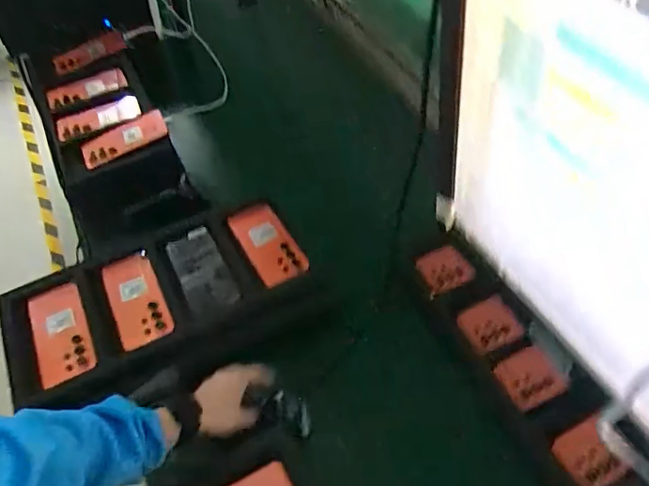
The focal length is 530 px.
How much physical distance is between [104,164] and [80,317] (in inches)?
13.69

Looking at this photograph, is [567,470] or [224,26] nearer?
[567,470]

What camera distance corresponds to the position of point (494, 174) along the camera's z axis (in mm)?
366

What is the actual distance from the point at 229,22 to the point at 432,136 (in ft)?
1.810

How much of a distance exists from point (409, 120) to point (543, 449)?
0.814 meters

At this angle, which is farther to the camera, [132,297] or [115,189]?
[115,189]

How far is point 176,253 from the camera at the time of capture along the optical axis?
911mm

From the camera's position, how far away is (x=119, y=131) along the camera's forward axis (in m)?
1.080

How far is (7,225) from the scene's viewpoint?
2.063 m

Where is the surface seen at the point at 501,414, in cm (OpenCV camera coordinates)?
(27.6, 26.8, 82.8)

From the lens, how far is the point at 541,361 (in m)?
0.825

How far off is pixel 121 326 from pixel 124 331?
12 millimetres

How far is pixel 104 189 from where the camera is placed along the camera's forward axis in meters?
1.035

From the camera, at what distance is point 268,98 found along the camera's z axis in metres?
1.325

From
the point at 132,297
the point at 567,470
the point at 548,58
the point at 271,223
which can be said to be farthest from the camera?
the point at 271,223

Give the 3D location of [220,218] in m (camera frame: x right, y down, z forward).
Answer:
(-0.189, -0.045, 0.958)

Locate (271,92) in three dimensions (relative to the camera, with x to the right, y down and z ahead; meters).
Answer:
(-0.131, -0.376, 1.318)

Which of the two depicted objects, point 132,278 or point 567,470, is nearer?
point 567,470

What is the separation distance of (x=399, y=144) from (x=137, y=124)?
0.612 metres

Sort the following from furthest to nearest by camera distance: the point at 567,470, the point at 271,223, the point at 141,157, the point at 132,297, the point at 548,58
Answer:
1. the point at 141,157
2. the point at 271,223
3. the point at 132,297
4. the point at 567,470
5. the point at 548,58

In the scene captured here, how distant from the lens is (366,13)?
4.564 ft

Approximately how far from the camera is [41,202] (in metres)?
2.082

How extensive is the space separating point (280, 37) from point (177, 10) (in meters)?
0.282
